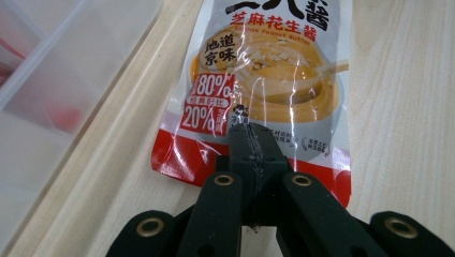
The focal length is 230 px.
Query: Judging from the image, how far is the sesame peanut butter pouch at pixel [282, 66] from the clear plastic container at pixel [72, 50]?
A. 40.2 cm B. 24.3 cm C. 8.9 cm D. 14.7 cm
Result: C.
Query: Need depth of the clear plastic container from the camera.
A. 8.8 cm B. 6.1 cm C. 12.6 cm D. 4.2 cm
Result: A.
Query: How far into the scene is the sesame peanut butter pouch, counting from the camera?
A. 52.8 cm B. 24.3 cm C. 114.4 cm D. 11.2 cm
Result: D.
